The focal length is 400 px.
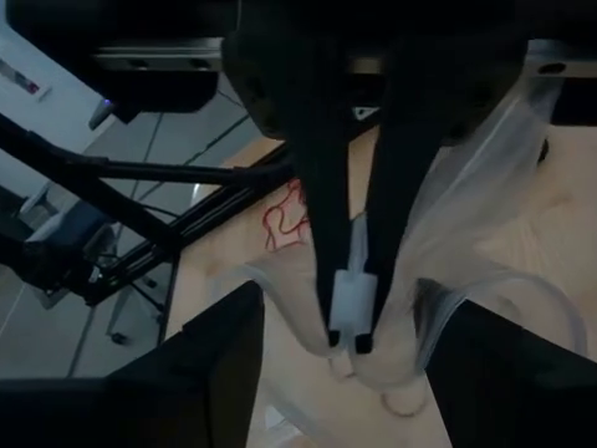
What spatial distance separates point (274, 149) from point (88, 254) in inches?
18.44

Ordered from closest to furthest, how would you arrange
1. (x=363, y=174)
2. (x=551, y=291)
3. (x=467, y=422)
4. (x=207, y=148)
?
(x=467, y=422) < (x=551, y=291) < (x=363, y=174) < (x=207, y=148)

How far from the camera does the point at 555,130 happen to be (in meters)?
0.39

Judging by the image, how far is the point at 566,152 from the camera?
364mm

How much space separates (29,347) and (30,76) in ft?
9.49

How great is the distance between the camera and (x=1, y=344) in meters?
3.35

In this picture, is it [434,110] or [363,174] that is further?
[363,174]

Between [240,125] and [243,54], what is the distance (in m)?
2.75

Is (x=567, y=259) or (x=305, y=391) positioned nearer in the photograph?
(x=567, y=259)

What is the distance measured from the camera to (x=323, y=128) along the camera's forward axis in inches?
4.00

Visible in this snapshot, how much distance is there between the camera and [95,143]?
4634mm

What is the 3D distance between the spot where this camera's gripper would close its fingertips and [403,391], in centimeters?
27.0

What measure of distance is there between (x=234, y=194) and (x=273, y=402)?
14.67 inches

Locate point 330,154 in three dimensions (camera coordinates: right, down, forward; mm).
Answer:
(8, -17, 102)

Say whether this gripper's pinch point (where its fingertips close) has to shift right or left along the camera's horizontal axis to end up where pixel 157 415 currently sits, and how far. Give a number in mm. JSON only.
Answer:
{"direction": "left", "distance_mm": 27}

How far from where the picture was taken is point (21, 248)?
2.377 feet

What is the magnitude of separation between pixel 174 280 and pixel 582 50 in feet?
2.18

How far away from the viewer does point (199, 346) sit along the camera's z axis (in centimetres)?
6.7

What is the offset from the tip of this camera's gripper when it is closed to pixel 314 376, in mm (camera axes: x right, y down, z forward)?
(5, 134, 293)

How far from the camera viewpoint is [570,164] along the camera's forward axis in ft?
1.17

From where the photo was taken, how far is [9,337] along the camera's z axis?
330.2 cm

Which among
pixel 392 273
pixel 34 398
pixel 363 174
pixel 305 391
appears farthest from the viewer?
pixel 363 174

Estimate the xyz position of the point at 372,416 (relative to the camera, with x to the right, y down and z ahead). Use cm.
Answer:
(6.3, 16.5, 34.3)

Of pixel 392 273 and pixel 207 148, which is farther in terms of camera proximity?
pixel 207 148

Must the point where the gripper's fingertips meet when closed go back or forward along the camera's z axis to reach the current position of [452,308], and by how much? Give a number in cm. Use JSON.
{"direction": "back", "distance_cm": 2.7}

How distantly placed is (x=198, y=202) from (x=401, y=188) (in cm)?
68.1

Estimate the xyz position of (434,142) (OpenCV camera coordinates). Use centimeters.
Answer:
(3.3, -2.0, 9.7)
